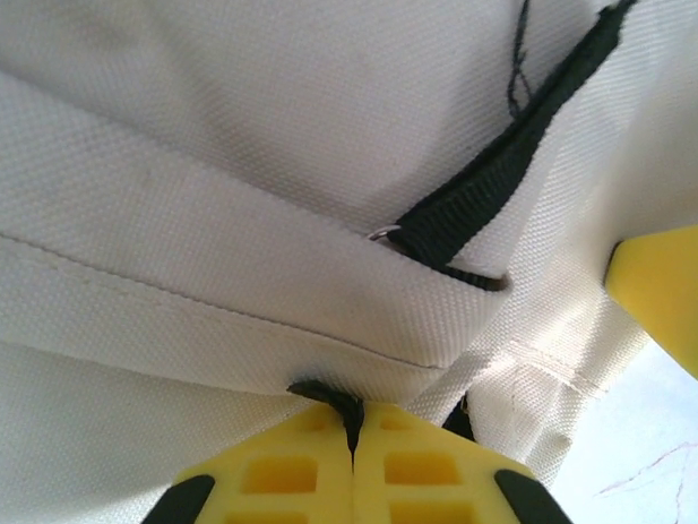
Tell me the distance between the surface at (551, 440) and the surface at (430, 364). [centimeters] Around 6.3 cm, point to point.
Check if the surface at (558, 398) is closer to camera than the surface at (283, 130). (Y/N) N.
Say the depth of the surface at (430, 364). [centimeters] It's 8.6 cm away.
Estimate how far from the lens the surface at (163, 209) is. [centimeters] The surface at (163, 209) sits about 7.1 cm away.
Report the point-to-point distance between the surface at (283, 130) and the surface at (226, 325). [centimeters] I'd say 3.5 cm.
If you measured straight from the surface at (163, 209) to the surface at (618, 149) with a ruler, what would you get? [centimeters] About 9.7 cm apart.
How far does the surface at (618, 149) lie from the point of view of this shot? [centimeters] The depth is 10.0 cm.
